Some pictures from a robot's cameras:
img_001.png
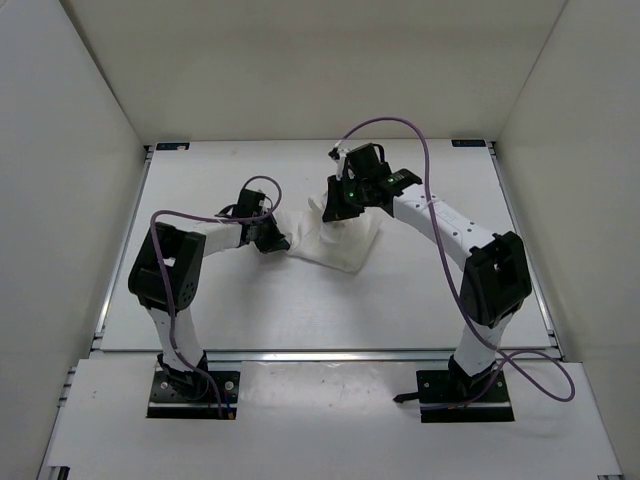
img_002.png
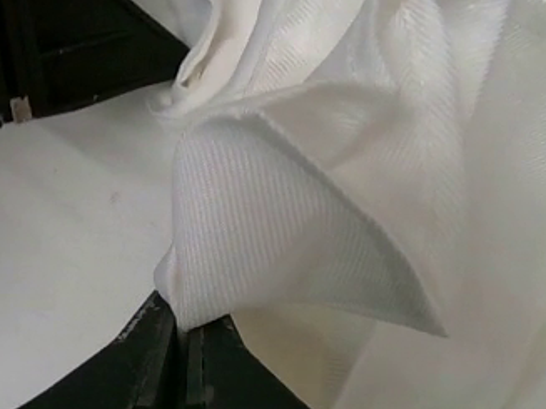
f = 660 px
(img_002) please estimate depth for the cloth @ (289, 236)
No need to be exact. 13 cm
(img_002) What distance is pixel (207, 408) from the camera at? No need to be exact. 8 cm
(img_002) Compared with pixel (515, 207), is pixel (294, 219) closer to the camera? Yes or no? yes
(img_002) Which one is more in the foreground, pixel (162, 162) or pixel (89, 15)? pixel (89, 15)
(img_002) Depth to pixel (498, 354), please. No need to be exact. 25 cm
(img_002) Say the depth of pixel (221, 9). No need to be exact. 29 cm
